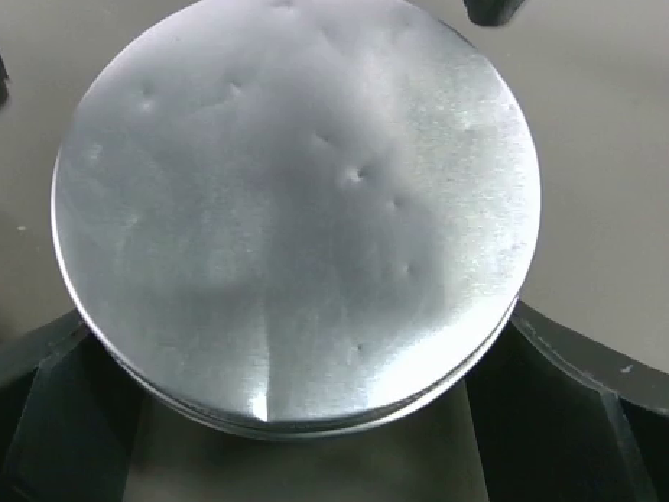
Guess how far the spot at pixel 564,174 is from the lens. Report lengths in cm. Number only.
16.7
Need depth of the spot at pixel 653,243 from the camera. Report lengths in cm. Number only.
16.1
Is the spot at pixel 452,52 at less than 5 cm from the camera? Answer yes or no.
no
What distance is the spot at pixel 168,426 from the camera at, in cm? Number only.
14.1
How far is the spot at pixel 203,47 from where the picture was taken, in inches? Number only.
3.9
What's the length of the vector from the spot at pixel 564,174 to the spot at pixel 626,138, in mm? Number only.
24
